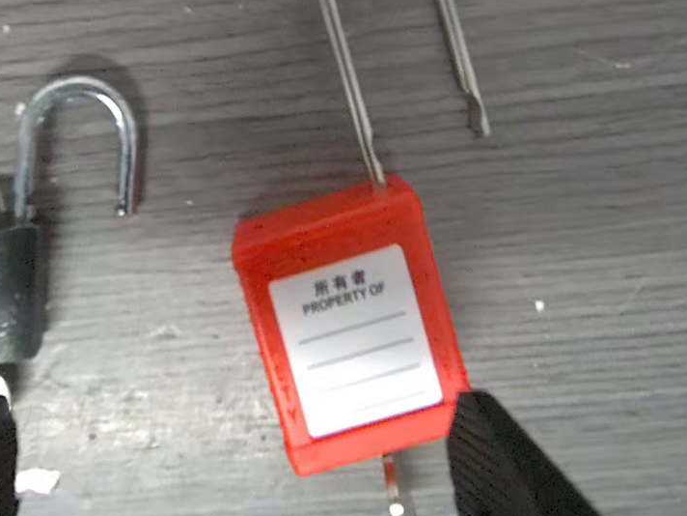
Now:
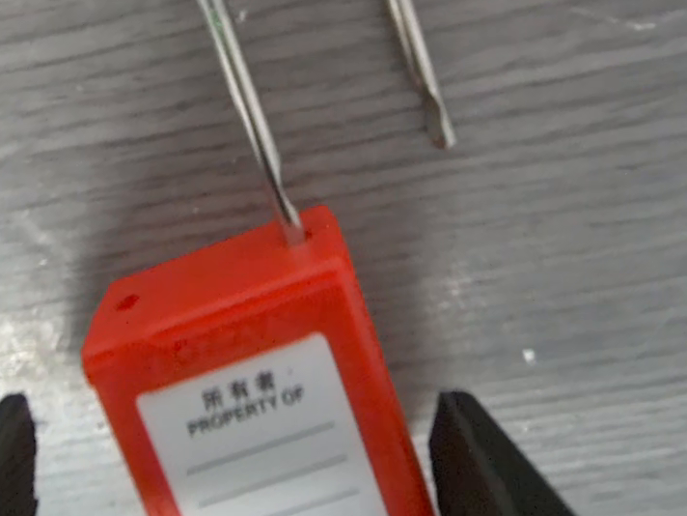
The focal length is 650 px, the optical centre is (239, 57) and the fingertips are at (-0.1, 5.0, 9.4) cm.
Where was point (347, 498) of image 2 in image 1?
[411, 370]
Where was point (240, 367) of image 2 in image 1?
[342, 265]
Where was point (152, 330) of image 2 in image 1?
[284, 234]
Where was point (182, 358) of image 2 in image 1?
[303, 256]
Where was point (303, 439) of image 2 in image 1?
[382, 322]
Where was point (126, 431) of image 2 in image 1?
[259, 308]
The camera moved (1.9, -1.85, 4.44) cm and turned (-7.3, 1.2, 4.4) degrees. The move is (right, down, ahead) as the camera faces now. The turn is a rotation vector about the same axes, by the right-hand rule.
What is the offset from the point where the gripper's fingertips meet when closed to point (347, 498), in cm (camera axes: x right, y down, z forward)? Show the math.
Same point in image 1: (411, 370)
Lens distortion: small
Corrected for the turn = (411, 370) rotated by (7.3, -1.2, -4.4) degrees = (408, 260)
Disparity in y = 260 - 498 = -238 px
Pixels from centre = 260 - 57 = 203 px
Depth = (focal length · move down - pixels from centre · move ahead) / disparity = (650 · (-1.85) - 203 · 4.44) / (-238) = (-1202.5 - 901.32) / (-238) = -2103.82 / (-238) = 8.8 cm
Right of the camera ≈ 1.5 cm
Down from the camera ≈ 5.6 cm
Offset = (right, down, depth) - fingertips = (1.5, 5.6, 8.8) - (-0.1, 5.0, 9.4) = (1.6, 0.6, -0.6) cm
Would closing now pinch that exact spot? yes
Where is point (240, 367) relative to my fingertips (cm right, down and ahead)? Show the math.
Same point in image 1: (342, 265)
Lens distortion: small
Corrected for the turn = (342, 265) rotated by (7.3, -1.2, -4.4) degrees = (337, 169)
Disparity in y = 169 - 367 = -198 px
Pixels from centre = 169 - 57 = 112 px
Depth = (focal length · move down - pixels from centre · move ahead) / disparity = (650 · (-1.85) - 112 · 4.44) / (-198) = (-1202.5 - 497.28) / (-198) = -1699.78 / (-198) = 8.6 cm
Right of the camera ≈ 0.0 cm
Down from the camera ≈ 3.8 cm
Offset = (right, down, depth) - fingertips = (0.0, 3.8, 8.6) - (-0.1, 5.0, 9.4) = (0.1, -1.2, -0.8) cm
Would closing now pinch that exact spot? maybe
